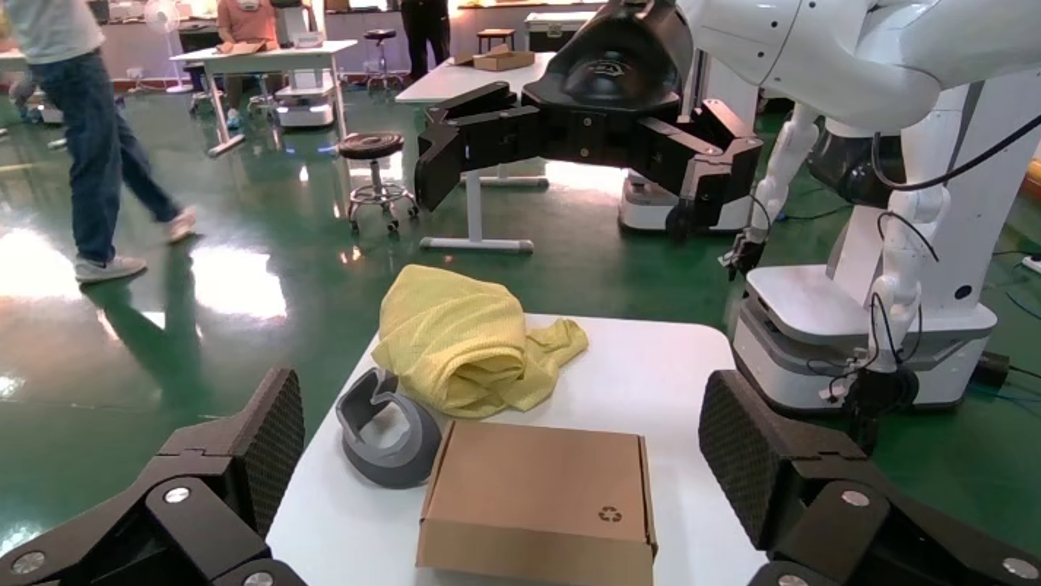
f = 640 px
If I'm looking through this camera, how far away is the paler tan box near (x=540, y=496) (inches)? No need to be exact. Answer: 27 in.
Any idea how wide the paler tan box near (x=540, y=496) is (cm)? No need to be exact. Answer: 23 cm.
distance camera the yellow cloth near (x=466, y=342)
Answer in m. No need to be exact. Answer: 0.94 m.
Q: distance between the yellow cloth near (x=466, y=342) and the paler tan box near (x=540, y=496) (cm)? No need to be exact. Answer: 32 cm.
